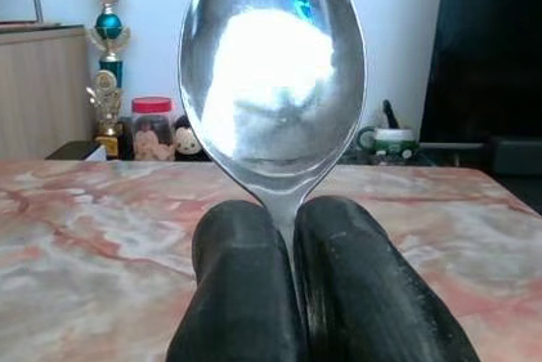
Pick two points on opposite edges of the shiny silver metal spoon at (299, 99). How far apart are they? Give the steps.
Actual span ≈ 3.9 cm
Edges: (183, 99), (363, 99)
Span in the image = 363 - 183 = 180 px
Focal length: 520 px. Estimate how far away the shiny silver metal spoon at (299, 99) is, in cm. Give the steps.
Depth = focal length · actual span / span in the image = 520 · 3.9 / 180 = 11.3 cm
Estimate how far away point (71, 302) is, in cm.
41.0
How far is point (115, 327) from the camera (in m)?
0.374
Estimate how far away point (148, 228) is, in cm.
54.7
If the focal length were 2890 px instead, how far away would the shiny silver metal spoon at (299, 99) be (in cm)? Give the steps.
Depth = focal length · actual span / span in the image = 2890 · 3.9 / 180 = 62.6 cm
